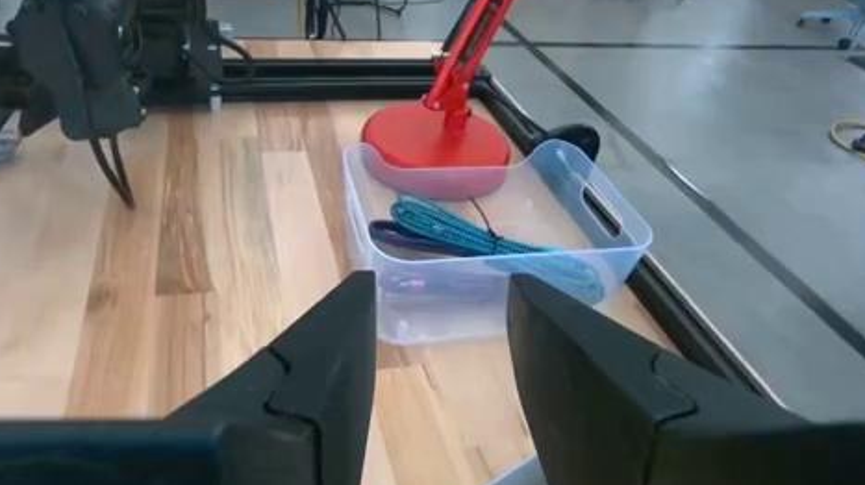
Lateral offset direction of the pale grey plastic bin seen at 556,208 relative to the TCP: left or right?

Right.

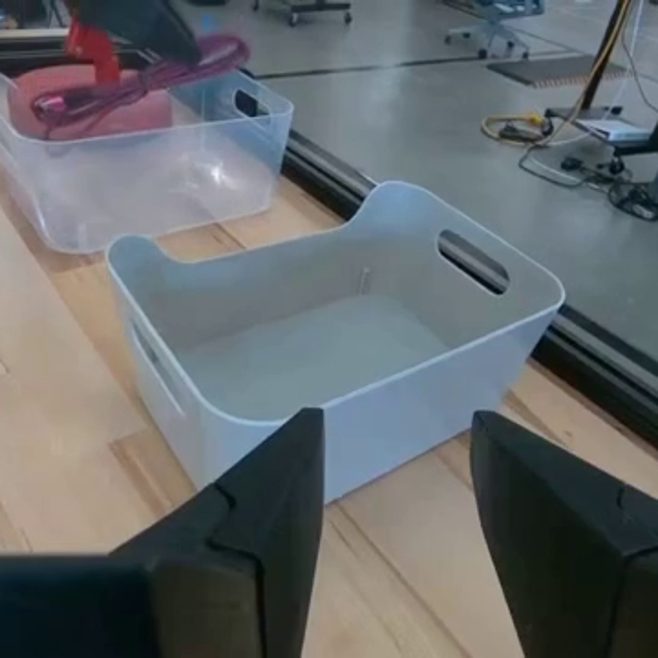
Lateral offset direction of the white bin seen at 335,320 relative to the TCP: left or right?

Left.

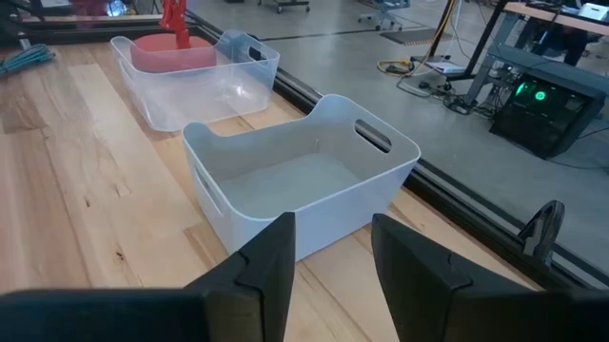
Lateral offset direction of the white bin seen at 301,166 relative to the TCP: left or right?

Left.

